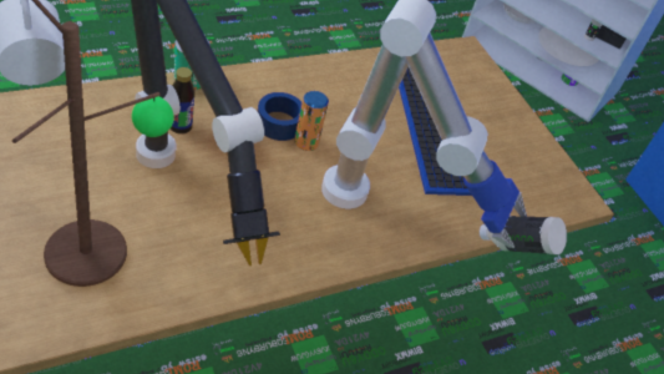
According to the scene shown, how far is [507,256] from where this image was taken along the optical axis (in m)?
2.521

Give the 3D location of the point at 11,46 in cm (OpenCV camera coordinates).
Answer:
(-43.5, -19.1, 105.5)

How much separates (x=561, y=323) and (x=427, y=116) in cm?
96.2

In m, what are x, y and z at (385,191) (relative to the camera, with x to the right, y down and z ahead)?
(0.113, 0.009, 1.627)

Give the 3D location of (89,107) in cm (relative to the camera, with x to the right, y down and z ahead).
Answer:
(-51.0, -16.7, 163.3)

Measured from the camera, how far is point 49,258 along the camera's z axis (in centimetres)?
136.4

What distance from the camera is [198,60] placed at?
1.263 m

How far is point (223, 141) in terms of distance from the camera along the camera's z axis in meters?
1.261

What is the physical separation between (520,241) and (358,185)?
13.20 inches

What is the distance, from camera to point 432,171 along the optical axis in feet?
5.470

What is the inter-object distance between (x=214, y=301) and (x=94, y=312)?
202 millimetres

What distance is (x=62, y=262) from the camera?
4.474 feet

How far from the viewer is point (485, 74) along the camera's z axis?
1957 mm

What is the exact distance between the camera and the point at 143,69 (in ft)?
4.640

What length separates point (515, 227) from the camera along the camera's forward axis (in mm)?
1467

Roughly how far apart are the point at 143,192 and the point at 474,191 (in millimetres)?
632
